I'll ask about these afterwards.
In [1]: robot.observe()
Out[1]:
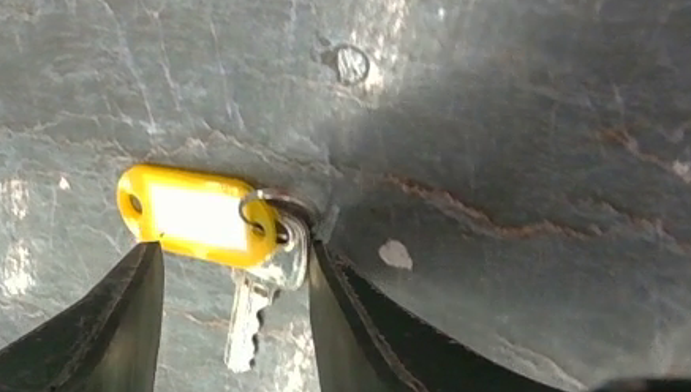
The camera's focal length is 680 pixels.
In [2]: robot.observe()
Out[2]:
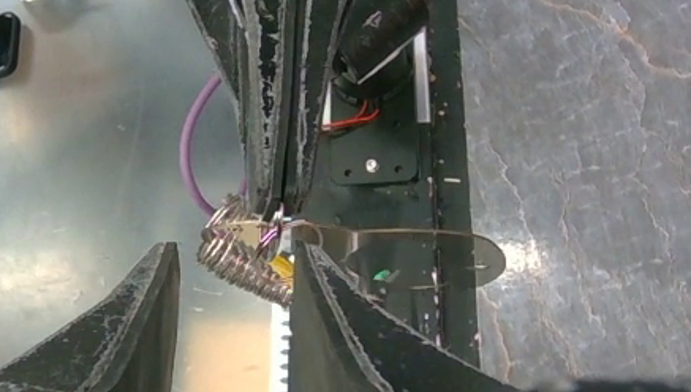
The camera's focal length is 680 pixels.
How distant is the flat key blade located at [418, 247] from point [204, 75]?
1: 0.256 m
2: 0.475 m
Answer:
1
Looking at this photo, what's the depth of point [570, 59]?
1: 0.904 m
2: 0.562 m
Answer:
2
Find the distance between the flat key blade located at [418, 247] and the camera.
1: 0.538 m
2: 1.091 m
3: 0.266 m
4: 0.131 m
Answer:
1
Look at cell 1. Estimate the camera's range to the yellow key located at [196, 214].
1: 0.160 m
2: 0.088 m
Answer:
1
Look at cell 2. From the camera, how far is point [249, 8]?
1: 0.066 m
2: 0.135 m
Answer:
2
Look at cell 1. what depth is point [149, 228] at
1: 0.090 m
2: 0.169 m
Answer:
2
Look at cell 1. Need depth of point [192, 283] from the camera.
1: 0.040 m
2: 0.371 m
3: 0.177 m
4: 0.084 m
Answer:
3
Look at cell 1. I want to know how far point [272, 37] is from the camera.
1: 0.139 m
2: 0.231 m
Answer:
1
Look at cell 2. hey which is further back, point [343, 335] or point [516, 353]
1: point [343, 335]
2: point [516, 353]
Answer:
2
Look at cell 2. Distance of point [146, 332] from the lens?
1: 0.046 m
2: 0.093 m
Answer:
2
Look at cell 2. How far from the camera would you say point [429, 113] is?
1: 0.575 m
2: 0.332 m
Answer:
1
